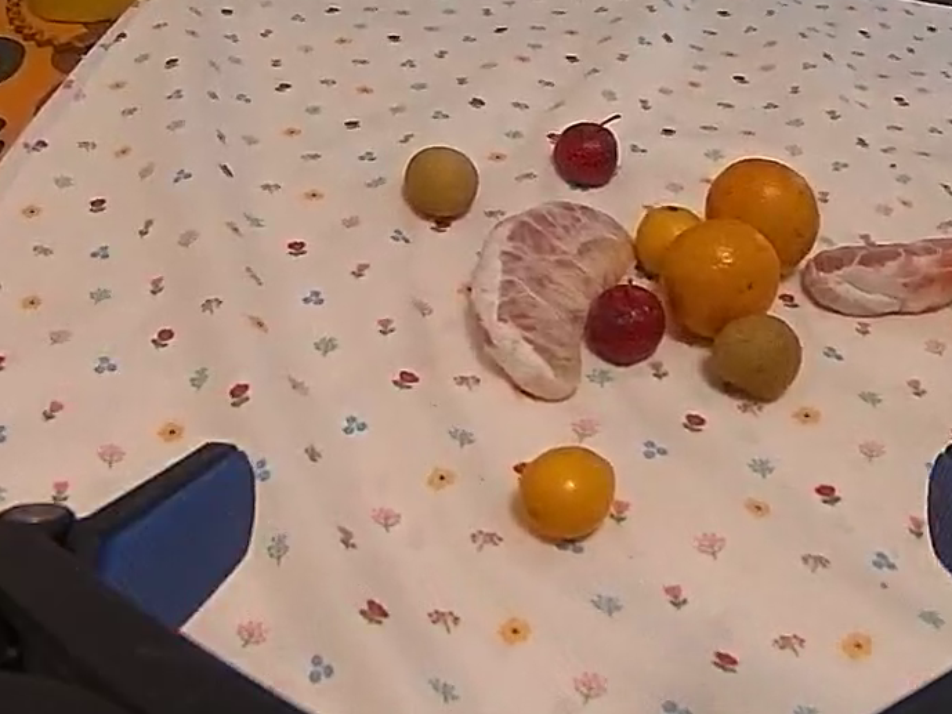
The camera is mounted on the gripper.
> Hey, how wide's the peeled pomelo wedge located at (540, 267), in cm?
3.8 centimetres or so.
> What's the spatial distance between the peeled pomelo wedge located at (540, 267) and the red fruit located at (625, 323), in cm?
About 3.5 centimetres.
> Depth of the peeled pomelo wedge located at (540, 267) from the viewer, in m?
About 0.337 metres.
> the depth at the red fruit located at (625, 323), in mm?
The red fruit located at (625, 323) sits about 323 millimetres away.
